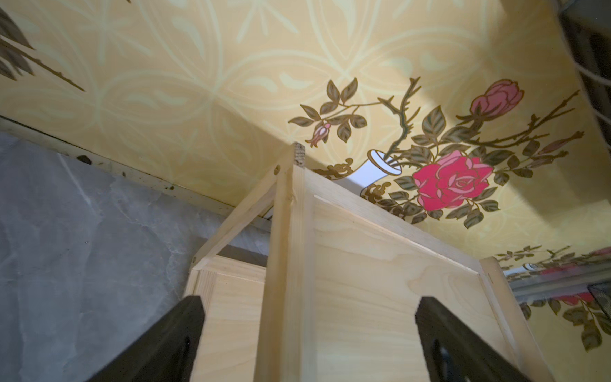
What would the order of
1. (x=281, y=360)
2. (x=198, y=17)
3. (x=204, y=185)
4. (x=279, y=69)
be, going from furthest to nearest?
(x=204, y=185) → (x=279, y=69) → (x=198, y=17) → (x=281, y=360)

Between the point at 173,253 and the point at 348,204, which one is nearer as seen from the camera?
the point at 348,204

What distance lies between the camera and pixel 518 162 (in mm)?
308

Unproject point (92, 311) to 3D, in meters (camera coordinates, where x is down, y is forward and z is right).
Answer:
(0.105, 0.224, -0.201)

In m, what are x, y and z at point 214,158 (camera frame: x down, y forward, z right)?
(-0.041, 0.302, -0.119)

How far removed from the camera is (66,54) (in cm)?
20.2

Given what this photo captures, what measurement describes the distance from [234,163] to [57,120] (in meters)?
0.196

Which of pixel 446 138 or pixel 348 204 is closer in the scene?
pixel 348 204

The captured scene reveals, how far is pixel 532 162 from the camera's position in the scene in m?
0.308

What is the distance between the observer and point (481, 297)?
279 mm

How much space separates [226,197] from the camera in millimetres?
365

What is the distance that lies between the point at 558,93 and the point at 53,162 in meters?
0.540

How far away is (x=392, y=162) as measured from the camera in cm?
30.7

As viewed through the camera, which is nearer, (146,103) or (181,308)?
(181,308)

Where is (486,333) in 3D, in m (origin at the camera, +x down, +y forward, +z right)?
(0.139, 0.249, 0.189)

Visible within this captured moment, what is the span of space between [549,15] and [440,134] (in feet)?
0.399

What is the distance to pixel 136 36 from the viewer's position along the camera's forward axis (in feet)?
0.625

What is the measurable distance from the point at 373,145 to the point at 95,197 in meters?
0.328

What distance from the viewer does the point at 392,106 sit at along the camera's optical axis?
24.3cm

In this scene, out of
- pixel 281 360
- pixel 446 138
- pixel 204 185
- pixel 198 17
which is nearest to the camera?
pixel 281 360

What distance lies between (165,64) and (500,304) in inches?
17.06

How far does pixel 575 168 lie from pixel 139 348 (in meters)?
0.494

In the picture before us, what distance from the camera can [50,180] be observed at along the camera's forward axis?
0.244 metres
